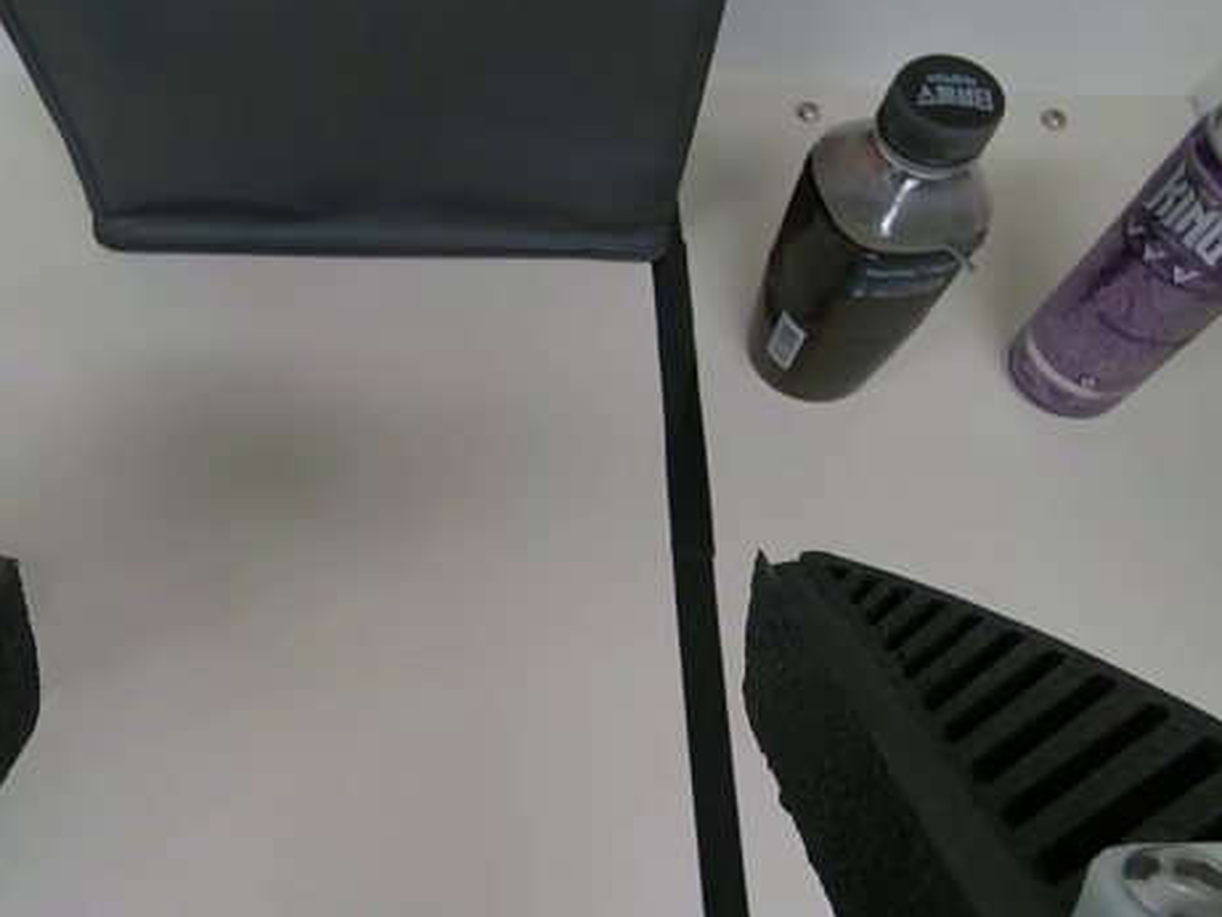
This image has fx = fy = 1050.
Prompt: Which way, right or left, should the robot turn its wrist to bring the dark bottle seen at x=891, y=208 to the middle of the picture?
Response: Right.

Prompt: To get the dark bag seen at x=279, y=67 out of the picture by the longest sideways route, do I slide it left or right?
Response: Right.

